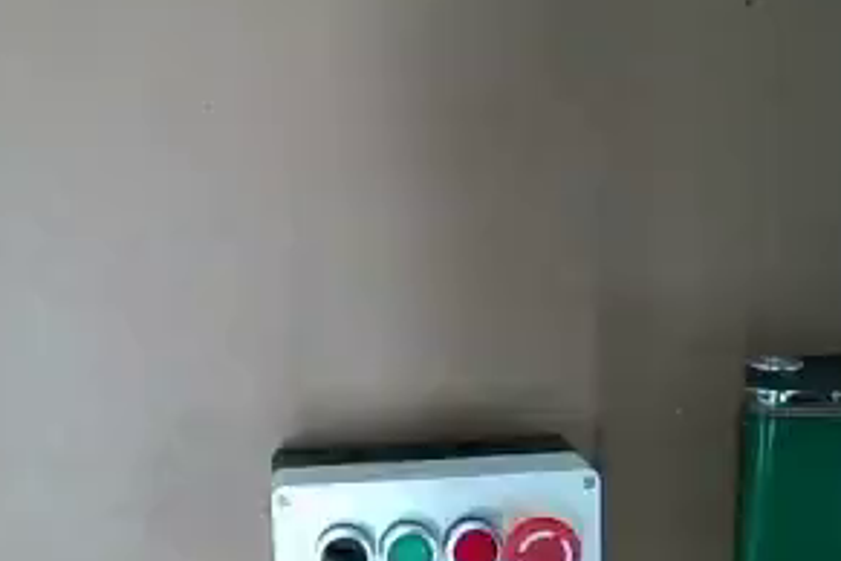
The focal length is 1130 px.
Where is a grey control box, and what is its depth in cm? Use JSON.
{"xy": [434, 524], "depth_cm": 57.7}
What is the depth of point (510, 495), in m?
0.577
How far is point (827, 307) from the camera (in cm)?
63.5
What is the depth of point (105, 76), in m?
0.612
